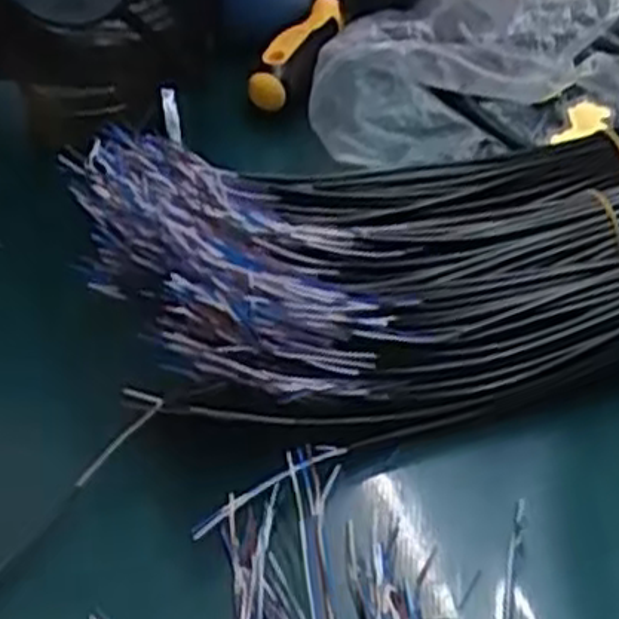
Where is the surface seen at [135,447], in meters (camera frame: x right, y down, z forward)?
(-0.056, 0.045, 0.334)

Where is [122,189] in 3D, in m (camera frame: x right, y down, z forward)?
(-0.064, -0.041, 0.355)

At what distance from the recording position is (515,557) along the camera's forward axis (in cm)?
31.4

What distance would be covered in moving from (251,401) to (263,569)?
5.3 centimetres

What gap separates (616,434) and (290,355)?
11.6 cm

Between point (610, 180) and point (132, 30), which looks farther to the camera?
point (132, 30)

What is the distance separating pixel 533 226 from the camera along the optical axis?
1.270 ft

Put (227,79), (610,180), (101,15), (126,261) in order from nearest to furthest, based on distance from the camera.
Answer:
1. (126,261)
2. (610,180)
3. (101,15)
4. (227,79)

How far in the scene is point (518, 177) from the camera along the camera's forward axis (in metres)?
0.403

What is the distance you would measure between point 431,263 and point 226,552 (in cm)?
12.9

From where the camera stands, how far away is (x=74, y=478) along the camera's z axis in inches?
13.35

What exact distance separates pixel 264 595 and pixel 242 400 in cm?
6.2

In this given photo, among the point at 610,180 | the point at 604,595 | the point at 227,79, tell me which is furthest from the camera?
the point at 227,79

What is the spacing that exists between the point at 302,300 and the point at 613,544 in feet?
0.419

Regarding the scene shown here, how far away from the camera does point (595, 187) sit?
39.8 centimetres

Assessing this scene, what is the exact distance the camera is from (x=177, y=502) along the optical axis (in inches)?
13.04

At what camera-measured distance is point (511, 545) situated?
0.316 meters

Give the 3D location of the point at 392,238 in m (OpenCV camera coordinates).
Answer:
(0.031, -0.027, 0.387)

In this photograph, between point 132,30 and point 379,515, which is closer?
point 379,515

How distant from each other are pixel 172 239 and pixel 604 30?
0.217 meters

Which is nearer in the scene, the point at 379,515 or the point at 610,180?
the point at 379,515

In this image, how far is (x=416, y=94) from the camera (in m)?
0.461

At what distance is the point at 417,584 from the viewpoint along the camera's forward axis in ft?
1.029
